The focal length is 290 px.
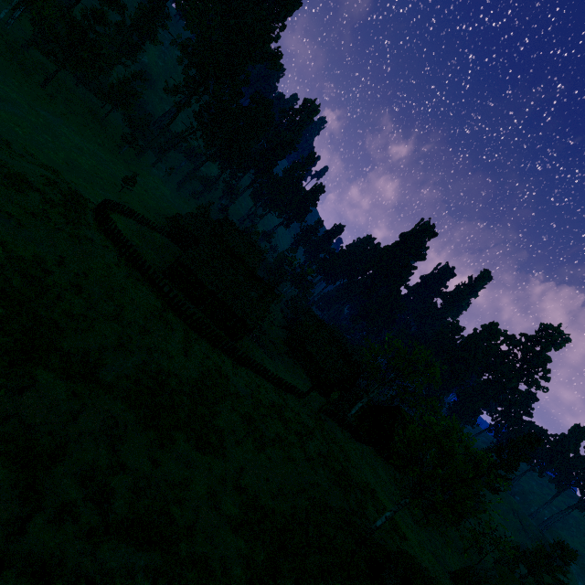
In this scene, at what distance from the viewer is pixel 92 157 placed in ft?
136

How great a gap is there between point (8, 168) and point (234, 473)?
983 inches

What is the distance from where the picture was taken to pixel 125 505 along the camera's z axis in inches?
429

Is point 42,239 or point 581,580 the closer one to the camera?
point 42,239

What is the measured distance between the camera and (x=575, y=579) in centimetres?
7600

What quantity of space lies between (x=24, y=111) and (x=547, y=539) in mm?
140410

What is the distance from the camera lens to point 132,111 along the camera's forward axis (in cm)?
5509

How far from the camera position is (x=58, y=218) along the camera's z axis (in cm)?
1959

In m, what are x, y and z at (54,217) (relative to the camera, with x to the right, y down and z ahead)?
(-15.81, -5.01, 19.42)

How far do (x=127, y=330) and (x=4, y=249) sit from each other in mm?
7105

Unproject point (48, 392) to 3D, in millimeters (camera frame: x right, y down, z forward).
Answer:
(-9877, 4058, 11859)

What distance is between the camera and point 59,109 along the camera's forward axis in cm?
4319

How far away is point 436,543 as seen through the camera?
36.1 m

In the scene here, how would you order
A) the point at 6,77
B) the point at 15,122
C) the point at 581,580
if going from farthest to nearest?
1. the point at 581,580
2. the point at 6,77
3. the point at 15,122

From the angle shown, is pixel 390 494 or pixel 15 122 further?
pixel 390 494

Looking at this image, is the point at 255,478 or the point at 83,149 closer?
the point at 255,478

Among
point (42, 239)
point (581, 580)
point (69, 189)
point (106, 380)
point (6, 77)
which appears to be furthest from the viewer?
point (581, 580)

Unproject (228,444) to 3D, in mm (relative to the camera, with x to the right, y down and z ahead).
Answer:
(-4089, 9797, 18828)

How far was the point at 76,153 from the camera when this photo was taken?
3781cm

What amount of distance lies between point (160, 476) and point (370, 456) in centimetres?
4079

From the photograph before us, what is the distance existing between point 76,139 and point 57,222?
31.5 m

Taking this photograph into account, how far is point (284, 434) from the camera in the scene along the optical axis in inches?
982

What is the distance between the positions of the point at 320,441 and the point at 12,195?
3160cm
